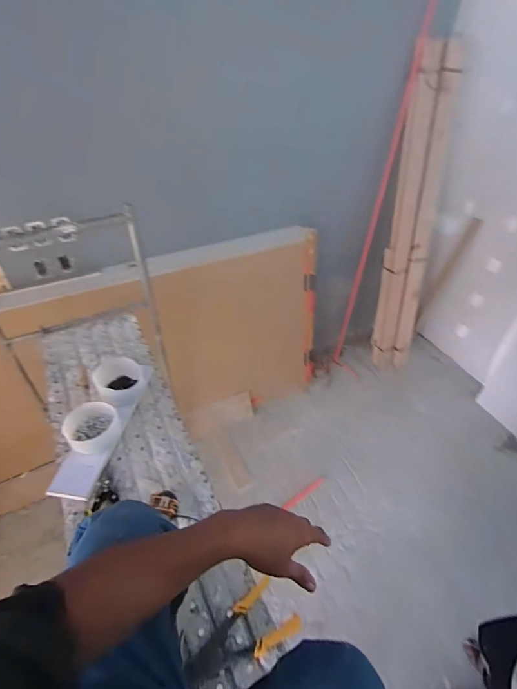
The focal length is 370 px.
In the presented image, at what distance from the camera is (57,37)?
1.643 m

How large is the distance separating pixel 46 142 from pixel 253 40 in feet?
4.189

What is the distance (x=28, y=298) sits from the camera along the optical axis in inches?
70.65

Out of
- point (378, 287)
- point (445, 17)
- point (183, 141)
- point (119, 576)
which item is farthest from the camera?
point (378, 287)

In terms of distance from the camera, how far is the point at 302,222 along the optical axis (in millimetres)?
2808

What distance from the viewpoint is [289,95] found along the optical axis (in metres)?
2.242

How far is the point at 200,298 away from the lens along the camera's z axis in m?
2.565

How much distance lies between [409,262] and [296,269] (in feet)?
2.836

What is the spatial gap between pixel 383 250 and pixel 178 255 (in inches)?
55.99

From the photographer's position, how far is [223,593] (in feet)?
2.851

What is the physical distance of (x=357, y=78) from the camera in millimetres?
2109

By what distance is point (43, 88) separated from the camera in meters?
1.775

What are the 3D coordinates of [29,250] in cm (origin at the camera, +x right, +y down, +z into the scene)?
(-107.9, -44.4, 171.7)

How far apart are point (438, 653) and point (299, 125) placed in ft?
9.851

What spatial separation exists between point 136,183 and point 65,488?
2082mm

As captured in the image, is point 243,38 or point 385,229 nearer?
point 243,38

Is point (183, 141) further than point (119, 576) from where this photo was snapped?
Yes

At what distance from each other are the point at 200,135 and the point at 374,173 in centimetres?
117.6

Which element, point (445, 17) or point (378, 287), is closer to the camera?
point (445, 17)

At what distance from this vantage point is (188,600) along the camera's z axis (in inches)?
33.94

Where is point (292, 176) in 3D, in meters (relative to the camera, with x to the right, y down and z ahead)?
(0.246, -1.217, 2.626)

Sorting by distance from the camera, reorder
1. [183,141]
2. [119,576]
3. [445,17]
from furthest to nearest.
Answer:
[183,141] > [445,17] > [119,576]

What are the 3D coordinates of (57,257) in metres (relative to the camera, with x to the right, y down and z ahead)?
(-0.996, -0.432, 1.809)
